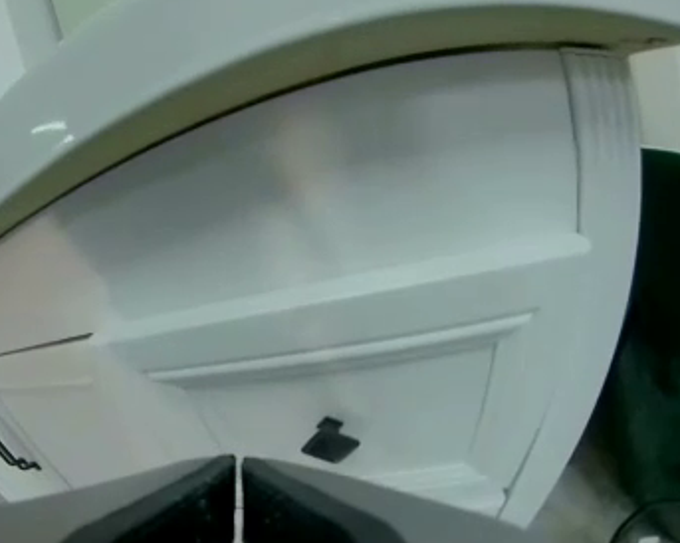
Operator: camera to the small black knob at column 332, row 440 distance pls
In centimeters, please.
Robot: 19.1 centimeters.
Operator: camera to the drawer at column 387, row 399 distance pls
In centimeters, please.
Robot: 18.4 centimeters.
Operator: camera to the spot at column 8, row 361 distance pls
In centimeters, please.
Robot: 16.1 centimeters.
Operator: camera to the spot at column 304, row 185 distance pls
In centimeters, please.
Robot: 13.7 centimeters.
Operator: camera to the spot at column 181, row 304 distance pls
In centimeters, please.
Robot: 15.3 centimeters.
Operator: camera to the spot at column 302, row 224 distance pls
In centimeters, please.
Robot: 14.3 centimeters.
